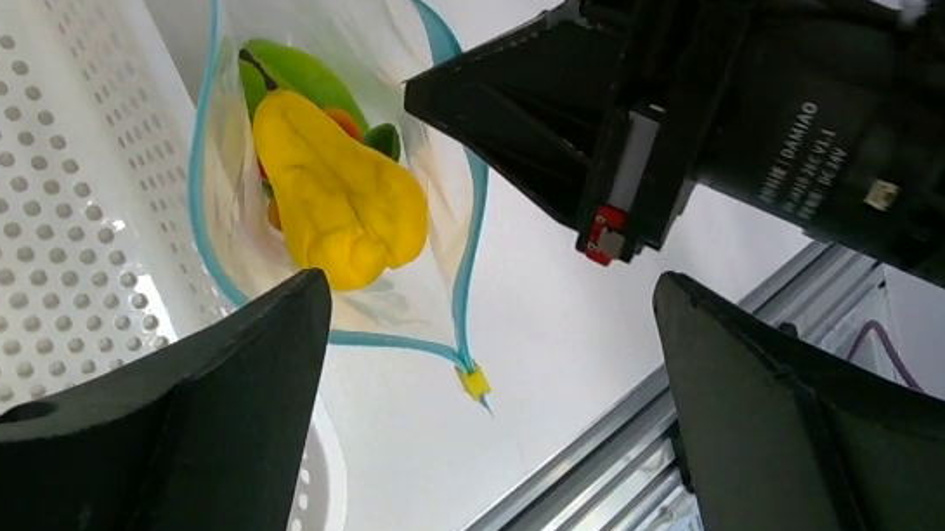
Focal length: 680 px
how far left or right do the fingers have to go to be in line with the white perforated basket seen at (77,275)
Report lengths in inches.
Left: 7.8 in.
How far ahead, along the approach direction, is the white perforated basket from the gripper fingers, in inches?
3.6 in.
